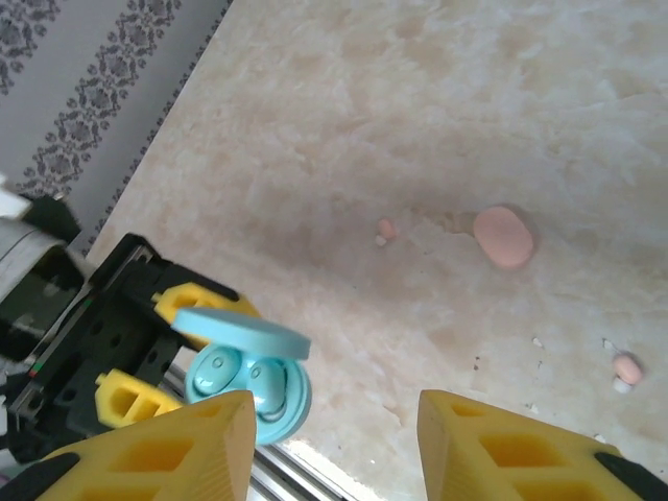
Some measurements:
What's the distance from the claw tips to the blue earbud near 219,367? Use a full sentence. The straight-line distance between the gripper tips and the blue earbud near 219,367 is 0.100m.
